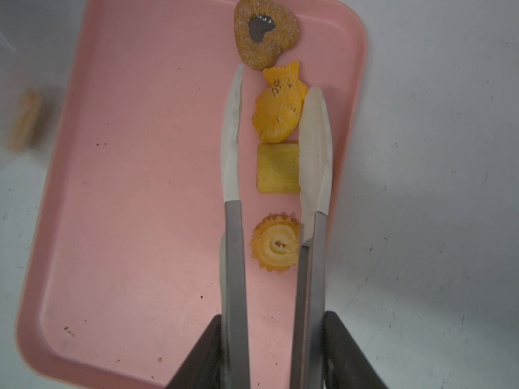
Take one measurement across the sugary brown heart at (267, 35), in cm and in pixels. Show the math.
True size ≈ 5.1 cm
Opposite edges: (235, 35), (299, 35)
Size in pixels = 299 − 235 = 64 px
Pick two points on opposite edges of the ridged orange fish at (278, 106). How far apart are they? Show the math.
True size ≈ 6.1 cm
Opposite edges: (269, 143), (290, 63)
Size in pixels = √((290 − 269)² + (143 − 63)²) = 83 px
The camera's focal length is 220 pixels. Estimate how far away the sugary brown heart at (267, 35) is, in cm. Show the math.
Depth = focal length × true size ÷ size in pixels = 220 × 5.1 ÷ 64 = 17.5 cm
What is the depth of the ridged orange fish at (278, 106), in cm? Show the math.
Depth = focal length × true size ÷ size in pixels = 220 × 6.1 ÷ 83 = 16.2 cm
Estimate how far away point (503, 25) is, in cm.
17.8
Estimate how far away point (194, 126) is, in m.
0.18
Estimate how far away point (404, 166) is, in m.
0.17
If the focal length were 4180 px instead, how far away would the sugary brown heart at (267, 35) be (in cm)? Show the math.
Depth = focal length × true size ÷ size in pixels = 4180 × 5.1 ÷ 64 = 333.1 cm
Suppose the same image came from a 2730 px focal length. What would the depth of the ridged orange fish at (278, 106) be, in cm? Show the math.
Depth = focal length × true size ÷ size in pixels = 2730 × 6.1 ÷ 83 = 200.6 cm
